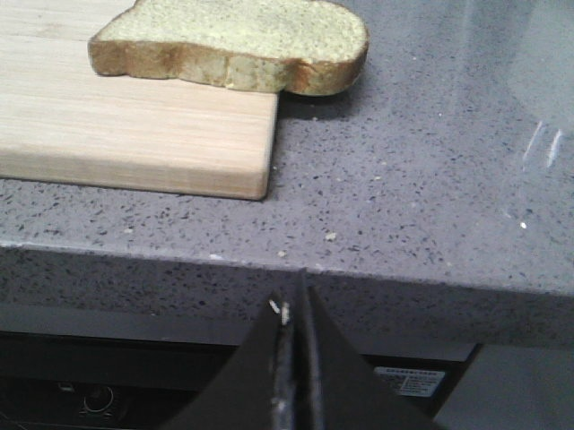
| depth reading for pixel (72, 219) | 17.4cm |
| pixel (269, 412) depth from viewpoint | 6.5cm |
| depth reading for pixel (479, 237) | 18.5cm |
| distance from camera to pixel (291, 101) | 26.1cm |
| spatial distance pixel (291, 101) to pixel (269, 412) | 21.7cm |
